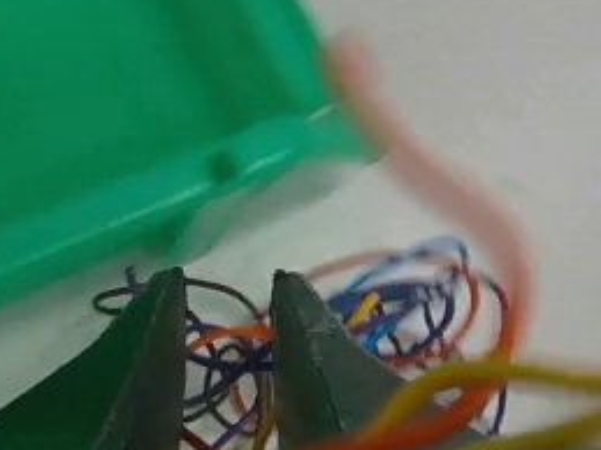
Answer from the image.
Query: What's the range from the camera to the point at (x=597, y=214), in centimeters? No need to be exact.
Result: 29 cm.
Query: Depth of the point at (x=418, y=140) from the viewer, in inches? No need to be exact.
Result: 11 in.
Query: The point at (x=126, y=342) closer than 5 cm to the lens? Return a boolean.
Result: False
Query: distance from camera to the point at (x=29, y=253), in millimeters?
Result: 171 mm.
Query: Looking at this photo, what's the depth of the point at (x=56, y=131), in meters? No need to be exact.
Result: 0.25 m.
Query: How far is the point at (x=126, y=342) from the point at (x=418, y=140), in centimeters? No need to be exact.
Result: 19 cm.
